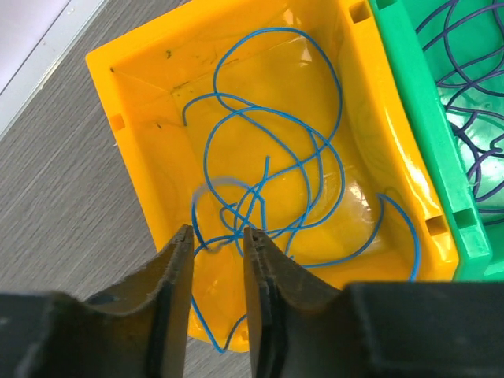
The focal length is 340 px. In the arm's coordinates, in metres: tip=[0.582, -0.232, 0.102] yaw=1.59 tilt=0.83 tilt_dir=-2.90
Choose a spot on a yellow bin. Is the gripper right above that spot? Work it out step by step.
Yellow bin: pixel (140, 157)
Where the gripper would land: (250, 210)
Gap right in the image: about -0.038 m
Gap up in the image: about 0.033 m
Image right, in the arm's axes = (cos(yaw), sin(yaw)) = (cos(1.59), sin(1.59)) = (-0.019, 1.000)
Image up, in the arm's axes = (-sin(yaw), cos(yaw)) = (-1.000, -0.019)
Move = gap right * image right + gap up * image up = -0.038 * (-0.019, 1.000) + 0.033 * (-1.000, -0.019) = (-0.032, -0.039) m
Target = tip + move = (0.582, -0.232) + (-0.032, -0.039) = (0.550, -0.271) m
Length of the move = sqrt((-0.032)^2 + (-0.039)^2) = 0.050 m
Lined up (within 0.02 m)? 0.050 >= 0.02, so no
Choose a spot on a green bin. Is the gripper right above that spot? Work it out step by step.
Green bin: pixel (431, 135)
Where the gripper would land: (250, 210)
Gap right in the image: about 0.082 m
Gap up in the image: about 0.040 m
Image right, in the arm's axes = (cos(yaw), sin(yaw)) = (cos(1.59), sin(1.59)) = (-0.019, 1.000)
Image up, in the arm's axes = (-sin(yaw), cos(yaw)) = (-1.000, -0.019)
Move = gap right * image right + gap up * image up = 0.082 * (-0.019, 1.000) + 0.040 * (-1.000, -0.019) = (-0.042, 0.081) m
Target = tip + move = (0.582, -0.232) + (-0.042, 0.081) = (0.540, -0.151) m
Length of the move = sqrt((-0.042)^2 + 0.081^2) = 0.091 m
Lined up (within 0.02 m)? 0.091 >= 0.02, so no
